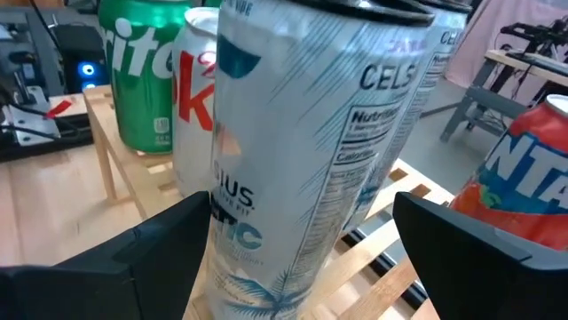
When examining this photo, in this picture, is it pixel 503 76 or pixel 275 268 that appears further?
pixel 503 76

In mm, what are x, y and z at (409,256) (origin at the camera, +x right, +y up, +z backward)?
(43, -33, -97)

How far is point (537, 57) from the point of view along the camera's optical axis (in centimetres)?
223.9

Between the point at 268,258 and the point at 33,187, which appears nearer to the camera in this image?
the point at 268,258

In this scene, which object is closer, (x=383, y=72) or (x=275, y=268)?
(x=383, y=72)

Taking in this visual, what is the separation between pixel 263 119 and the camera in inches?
2.97

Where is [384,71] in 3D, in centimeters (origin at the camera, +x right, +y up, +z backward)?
(2.4, 2.0, -6.6)

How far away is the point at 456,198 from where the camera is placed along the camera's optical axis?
0.214m

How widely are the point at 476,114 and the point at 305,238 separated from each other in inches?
120.14

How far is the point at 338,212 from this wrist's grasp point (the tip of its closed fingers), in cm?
1.7

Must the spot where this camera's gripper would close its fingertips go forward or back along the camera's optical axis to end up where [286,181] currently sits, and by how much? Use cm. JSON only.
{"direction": "back", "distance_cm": 2.6}

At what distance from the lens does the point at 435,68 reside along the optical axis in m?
0.140

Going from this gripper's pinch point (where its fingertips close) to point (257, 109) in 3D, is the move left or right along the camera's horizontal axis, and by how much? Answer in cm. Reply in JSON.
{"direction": "left", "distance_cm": 1.7}

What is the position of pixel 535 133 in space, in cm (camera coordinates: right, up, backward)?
(13.9, 1.3, -15.6)

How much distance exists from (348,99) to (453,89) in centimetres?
457.5

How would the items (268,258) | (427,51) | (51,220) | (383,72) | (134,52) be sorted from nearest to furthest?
(383,72), (268,258), (427,51), (134,52), (51,220)

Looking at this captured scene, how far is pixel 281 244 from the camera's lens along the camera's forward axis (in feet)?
0.321

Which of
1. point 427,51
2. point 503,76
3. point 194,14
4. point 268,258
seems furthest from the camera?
point 503,76

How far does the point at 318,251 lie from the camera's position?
4.11 inches

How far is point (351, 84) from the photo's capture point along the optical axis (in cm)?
6.6

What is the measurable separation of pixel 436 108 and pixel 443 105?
0.634ft

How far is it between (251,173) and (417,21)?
0.188 feet

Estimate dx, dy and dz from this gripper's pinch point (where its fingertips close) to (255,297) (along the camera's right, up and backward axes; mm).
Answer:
(-21, -38, -8)

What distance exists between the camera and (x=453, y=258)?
7.6 cm

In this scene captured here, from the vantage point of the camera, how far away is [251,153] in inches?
3.25

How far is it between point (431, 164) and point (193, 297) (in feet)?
8.066

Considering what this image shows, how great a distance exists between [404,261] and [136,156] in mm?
223
